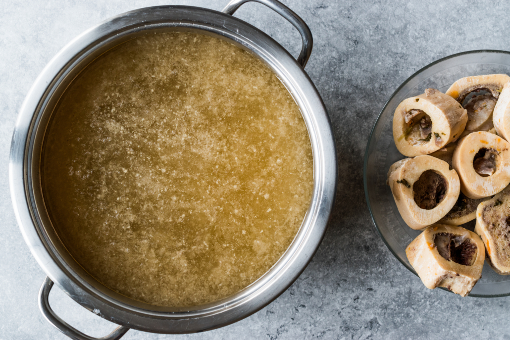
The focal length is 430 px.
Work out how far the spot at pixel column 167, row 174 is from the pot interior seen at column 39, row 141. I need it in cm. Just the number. 10.2
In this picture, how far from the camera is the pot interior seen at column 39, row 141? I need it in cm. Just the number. 33.7
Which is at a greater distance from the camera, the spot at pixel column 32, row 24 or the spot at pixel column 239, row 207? spot at pixel column 32, row 24
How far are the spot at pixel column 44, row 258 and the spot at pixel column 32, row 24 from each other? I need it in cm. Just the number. 22.1
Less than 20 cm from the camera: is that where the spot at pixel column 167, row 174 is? no
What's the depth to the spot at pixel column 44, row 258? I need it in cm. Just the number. 33.3
